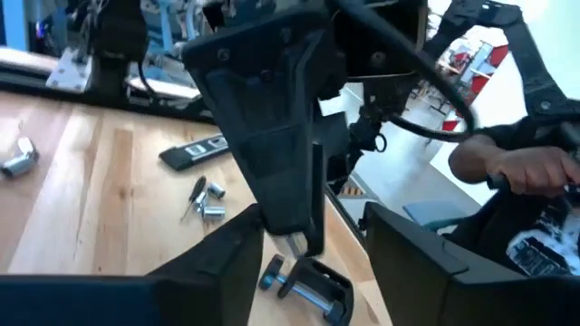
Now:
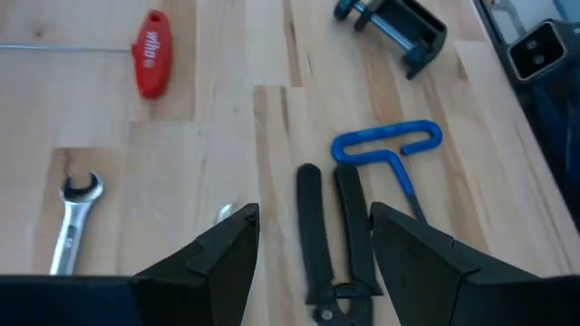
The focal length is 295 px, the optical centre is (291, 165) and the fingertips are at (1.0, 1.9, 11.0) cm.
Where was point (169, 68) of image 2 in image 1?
out of view
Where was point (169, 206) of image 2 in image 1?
out of view
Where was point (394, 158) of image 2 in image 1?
out of view
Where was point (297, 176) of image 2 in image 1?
out of view
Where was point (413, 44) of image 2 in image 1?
[331, 305]
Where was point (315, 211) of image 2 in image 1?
out of view
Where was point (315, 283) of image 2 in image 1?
out of view
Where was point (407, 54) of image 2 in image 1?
[328, 315]
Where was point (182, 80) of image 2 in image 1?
out of view
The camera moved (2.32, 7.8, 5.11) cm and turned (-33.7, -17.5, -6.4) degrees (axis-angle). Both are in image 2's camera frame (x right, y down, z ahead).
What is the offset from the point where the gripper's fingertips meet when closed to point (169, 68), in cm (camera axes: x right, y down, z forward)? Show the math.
Match in image 1: out of view, so can't triangulate
Depth by eye: about 22.0 cm
Right of the camera = (x - centre x) * depth / focal length = (169 - 291) * 22.0 / 295 = -9.1 cm
Down from the camera = (y - centre y) * depth / focal length = (68 - 165) * 22.0 / 295 = -7.2 cm
Offset = (right, down, depth) - fingertips = (-9.1, -7.2, 22.0) - (1.0, 1.9, 11.0) = (-10.1, -9.1, 11.0) cm
Between the fingers? no
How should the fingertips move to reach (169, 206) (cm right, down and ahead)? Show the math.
Match in image 1: out of view, so can't triangulate
Depth by eye: about 18.9 cm
Right of the camera = (x - centre x) * depth / focal length = (169 - 291) * 18.9 / 295 = -7.8 cm
Down from the camera = (y - centre y) * depth / focal length = (206 - 165) * 18.9 / 295 = 2.6 cm
Offset = (right, down, depth) - fingertips = (-7.8, 2.6, 18.9) - (1.0, 1.9, 11.0) = (-8.8, 0.7, 7.9) cm
Between the fingers? no
